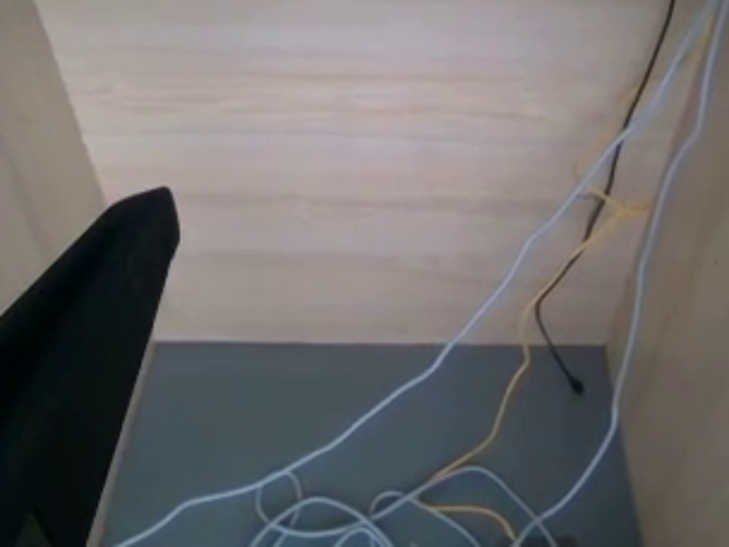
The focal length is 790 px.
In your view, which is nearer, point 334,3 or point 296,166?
point 334,3

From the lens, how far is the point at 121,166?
3.613 ft

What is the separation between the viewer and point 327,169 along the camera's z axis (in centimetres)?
108.6

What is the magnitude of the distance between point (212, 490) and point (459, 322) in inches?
18.04

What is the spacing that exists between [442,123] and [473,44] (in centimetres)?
12.1

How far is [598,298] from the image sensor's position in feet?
4.091

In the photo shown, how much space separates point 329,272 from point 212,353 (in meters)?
0.275

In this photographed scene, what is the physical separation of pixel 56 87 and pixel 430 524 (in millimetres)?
770

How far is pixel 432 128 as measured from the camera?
1.028 m

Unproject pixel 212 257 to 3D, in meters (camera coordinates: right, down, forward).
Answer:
(-0.221, -0.020, 1.226)

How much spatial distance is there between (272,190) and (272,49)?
226 mm

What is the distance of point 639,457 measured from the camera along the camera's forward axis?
1.155 metres

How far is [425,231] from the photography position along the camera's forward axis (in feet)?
3.819

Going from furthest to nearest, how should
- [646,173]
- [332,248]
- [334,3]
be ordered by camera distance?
[332,248] > [646,173] > [334,3]

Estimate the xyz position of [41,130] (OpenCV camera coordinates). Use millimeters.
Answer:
(-364, -162, 949)

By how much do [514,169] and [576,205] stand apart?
112 mm

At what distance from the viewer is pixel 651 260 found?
1.101 m

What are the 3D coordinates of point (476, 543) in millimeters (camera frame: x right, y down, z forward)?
(165, 389, 1154)

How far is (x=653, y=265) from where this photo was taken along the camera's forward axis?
1.090 meters

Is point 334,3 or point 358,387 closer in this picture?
point 334,3

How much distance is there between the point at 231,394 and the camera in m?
1.326

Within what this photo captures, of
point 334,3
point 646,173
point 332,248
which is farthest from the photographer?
point 332,248
